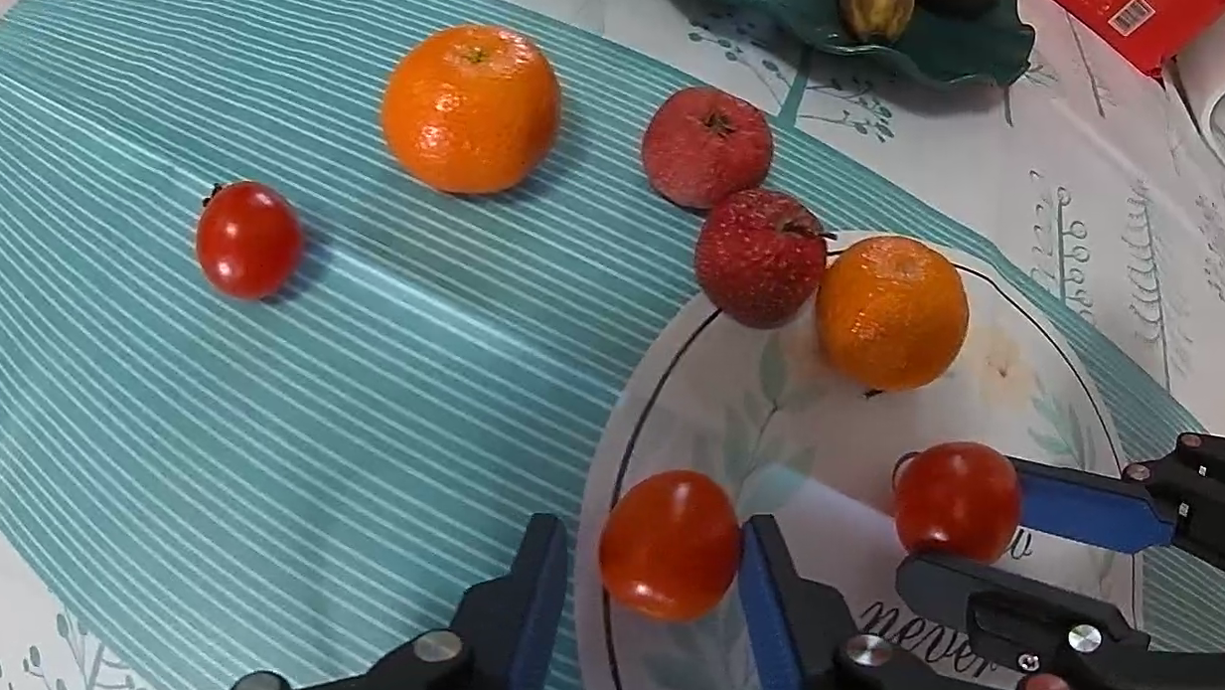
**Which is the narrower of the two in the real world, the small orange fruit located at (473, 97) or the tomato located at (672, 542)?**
The tomato.

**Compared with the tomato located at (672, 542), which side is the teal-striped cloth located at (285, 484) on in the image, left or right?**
Left.

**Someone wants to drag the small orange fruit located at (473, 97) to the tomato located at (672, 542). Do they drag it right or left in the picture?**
Right.

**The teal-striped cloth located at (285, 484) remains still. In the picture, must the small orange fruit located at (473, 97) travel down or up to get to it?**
Down.

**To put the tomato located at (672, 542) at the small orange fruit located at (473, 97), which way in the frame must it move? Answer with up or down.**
Up.

